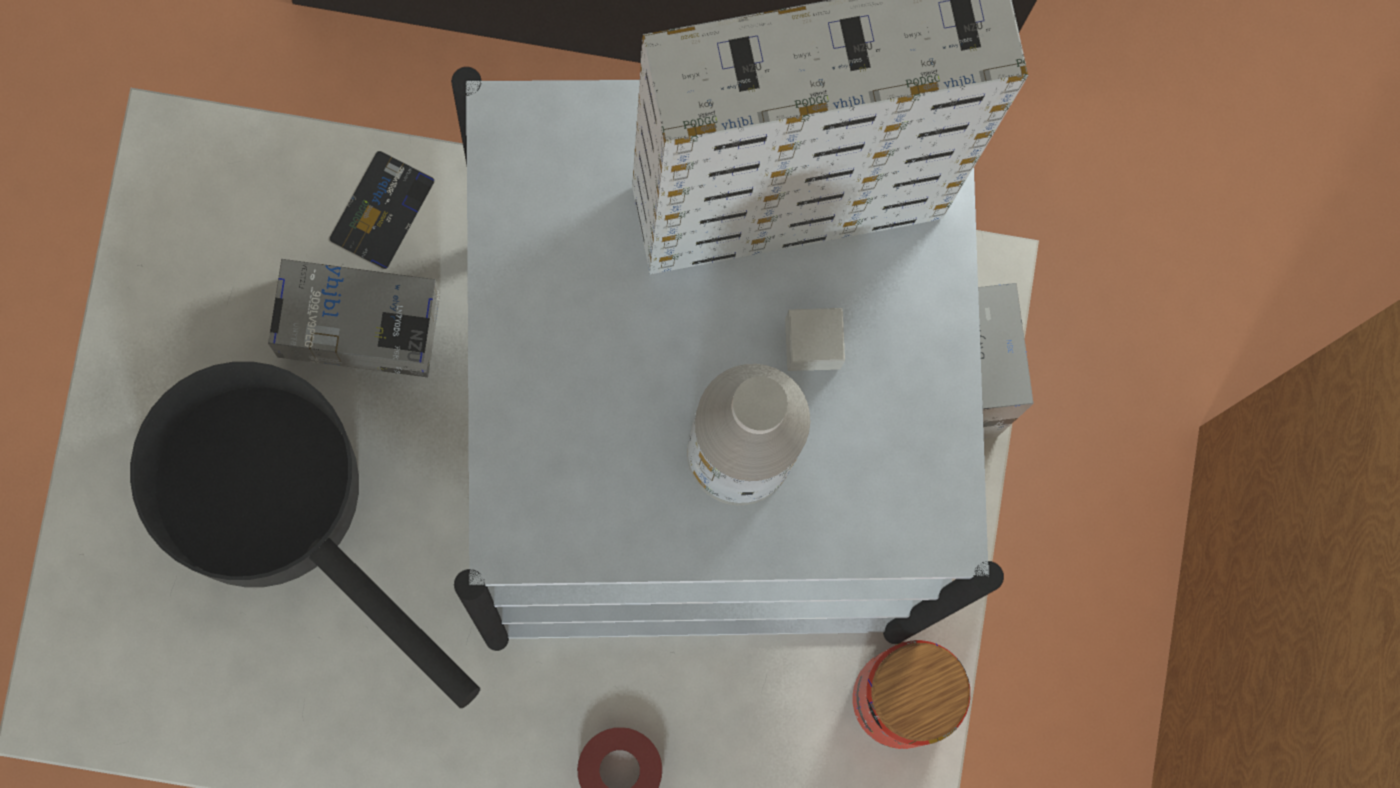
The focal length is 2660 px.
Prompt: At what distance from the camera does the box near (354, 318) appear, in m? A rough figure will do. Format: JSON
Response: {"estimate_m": 2.1}

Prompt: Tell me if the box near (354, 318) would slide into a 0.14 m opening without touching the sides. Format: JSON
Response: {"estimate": true}

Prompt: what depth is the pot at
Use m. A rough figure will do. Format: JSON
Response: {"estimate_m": 2.1}

